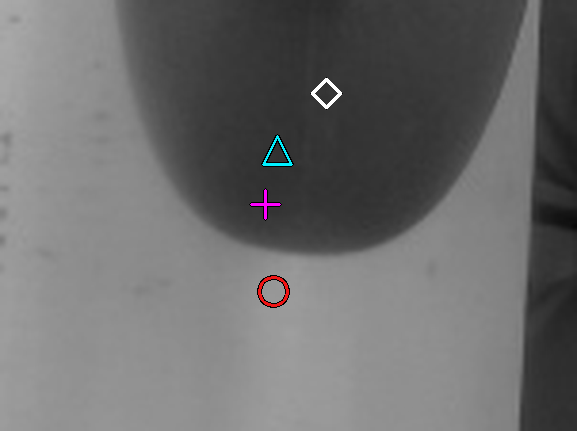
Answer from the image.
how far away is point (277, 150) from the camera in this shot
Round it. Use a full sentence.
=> Point (277, 150) sits 4 in from the camera.
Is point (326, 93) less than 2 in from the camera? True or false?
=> False
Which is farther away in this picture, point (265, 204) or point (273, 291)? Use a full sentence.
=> In this photo, of point (265, 204) and point (273, 291), the more distant one is point (273, 291).
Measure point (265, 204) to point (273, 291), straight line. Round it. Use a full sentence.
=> distance from point (265, 204) to point (273, 291) is roughly 10 in
